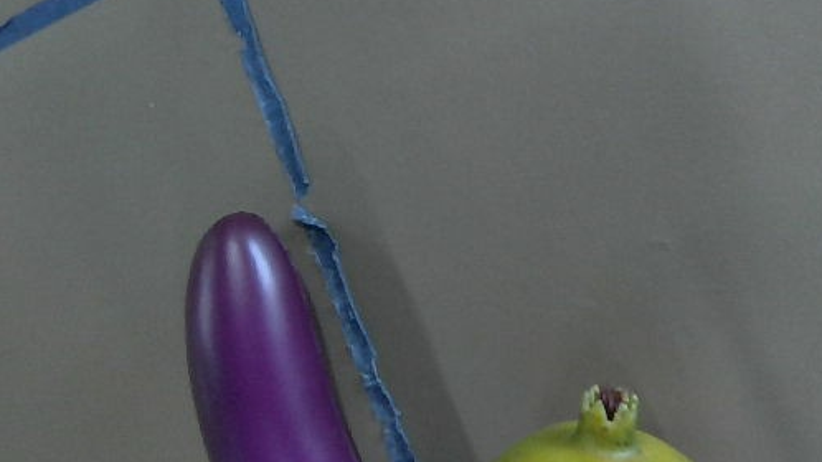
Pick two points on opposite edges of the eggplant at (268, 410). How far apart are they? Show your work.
True size ≈ 4.3 cm
Edge pixels: (203, 435), (333, 386)
Apparent size = sqrt((333 - 203)^2 + (435 - 386)^2) = 139 px
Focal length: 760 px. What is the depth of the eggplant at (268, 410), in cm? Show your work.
Depth = focal length * true size / apparent size = 760 * 4.3 / 139 = 23.5 cm
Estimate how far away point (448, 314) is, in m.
0.263
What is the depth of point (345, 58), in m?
0.272
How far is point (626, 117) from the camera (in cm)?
25.3
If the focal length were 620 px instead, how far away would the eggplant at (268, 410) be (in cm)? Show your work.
Depth = focal length * true size / apparent size = 620 * 4.3 / 139 = 19.2 cm
